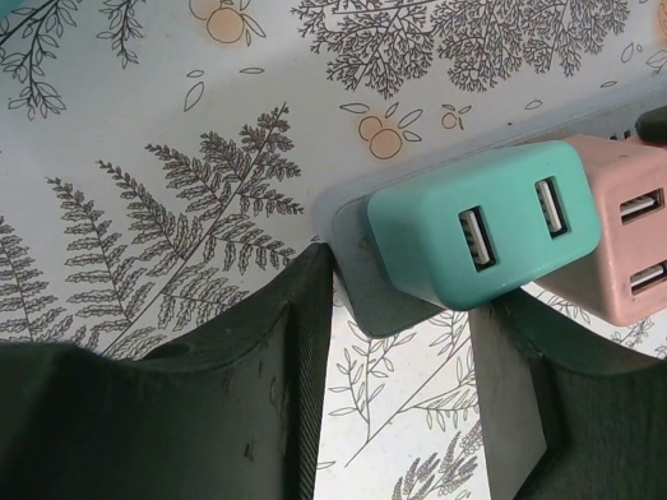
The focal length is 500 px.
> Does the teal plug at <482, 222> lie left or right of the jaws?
right
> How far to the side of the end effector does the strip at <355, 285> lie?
left 0.5 in
